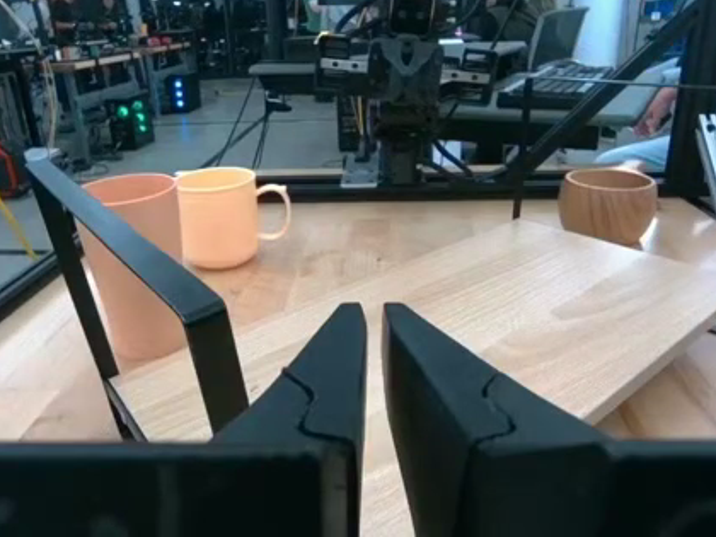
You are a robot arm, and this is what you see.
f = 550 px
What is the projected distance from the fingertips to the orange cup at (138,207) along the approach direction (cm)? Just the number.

26.8

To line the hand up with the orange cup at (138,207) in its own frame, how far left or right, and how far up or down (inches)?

5.5 left; 2.2 down

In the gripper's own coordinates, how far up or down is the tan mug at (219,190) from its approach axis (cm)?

8.7 down

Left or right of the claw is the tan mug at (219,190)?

left

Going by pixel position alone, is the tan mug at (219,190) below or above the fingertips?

above

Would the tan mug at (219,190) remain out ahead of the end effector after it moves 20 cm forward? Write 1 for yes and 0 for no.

1

